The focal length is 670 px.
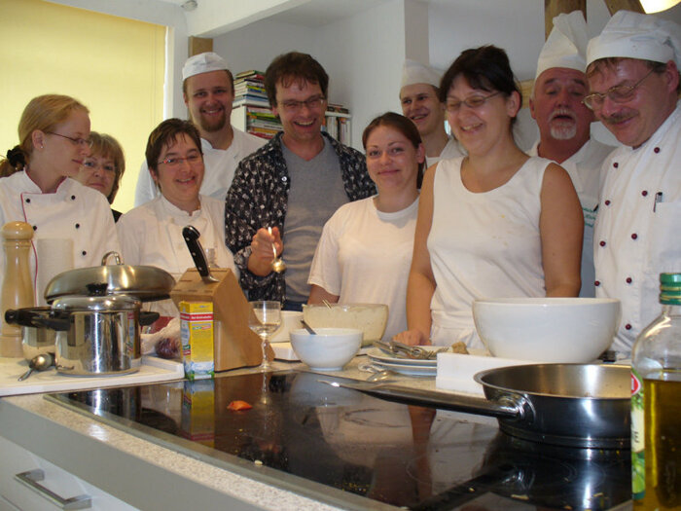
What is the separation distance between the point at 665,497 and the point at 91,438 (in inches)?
28.0

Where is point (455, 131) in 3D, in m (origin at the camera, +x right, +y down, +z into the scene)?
(0.35, -0.38, 2.05)

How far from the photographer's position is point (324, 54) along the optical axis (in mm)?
5621

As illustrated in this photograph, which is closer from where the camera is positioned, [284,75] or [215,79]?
[284,75]

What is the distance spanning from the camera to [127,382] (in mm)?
1315

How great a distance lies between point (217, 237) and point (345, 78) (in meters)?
3.01

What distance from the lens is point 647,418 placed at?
568 mm

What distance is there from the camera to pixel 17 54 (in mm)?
4414

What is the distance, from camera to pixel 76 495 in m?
1.01

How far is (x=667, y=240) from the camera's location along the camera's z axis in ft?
6.08

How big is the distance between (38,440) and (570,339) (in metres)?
0.86

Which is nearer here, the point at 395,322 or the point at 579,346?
the point at 579,346

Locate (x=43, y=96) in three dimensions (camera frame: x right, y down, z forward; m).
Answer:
(-1.12, -0.60, 2.52)

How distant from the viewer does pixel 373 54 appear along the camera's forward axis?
5.18 meters

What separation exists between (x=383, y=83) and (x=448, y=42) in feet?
4.95

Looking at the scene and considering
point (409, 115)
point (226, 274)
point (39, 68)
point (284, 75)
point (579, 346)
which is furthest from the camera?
point (39, 68)

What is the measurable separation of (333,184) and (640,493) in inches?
89.3

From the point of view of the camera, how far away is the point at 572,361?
109 centimetres

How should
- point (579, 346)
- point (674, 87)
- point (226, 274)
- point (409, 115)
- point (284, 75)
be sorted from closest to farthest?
point (579, 346), point (226, 274), point (674, 87), point (284, 75), point (409, 115)

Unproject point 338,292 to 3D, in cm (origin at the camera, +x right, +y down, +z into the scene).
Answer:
(-1, 13, 242)

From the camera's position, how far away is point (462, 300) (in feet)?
6.26

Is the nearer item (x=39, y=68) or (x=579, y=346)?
(x=579, y=346)

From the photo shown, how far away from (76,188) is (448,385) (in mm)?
1911
